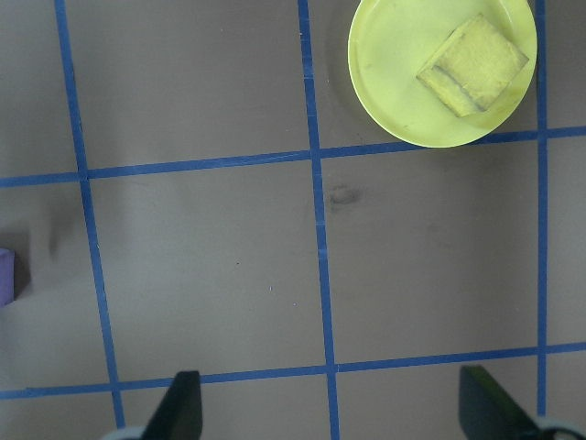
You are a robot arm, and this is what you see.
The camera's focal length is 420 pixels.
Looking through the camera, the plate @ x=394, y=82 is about 17 in away.
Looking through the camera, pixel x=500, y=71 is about 14 in away.
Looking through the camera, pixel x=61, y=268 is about 18 in away.
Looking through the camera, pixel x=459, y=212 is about 18 in away.
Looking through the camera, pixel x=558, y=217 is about 18 in away.
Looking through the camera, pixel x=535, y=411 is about 19 in away.
